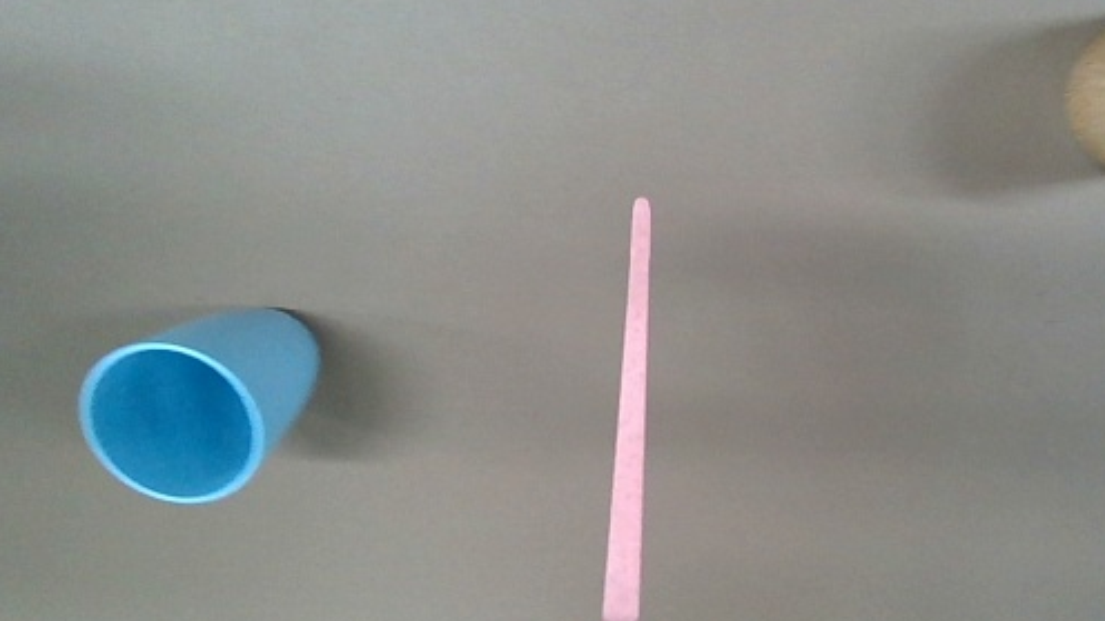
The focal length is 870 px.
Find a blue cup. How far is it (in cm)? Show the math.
Location: (186, 410)
Edge pixels: (177, 328), (238, 488)
Size in pixels = √((238 − 177)² + (488 − 328)²) = 171 px
Real size ≈ 7.9 cm
Distance = focal length × real size ÷ size in pixels = 870 × 7.9 ÷ 171 = 40.2 cm
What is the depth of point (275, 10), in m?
0.427
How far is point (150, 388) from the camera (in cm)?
41.8
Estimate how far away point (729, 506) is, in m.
0.523
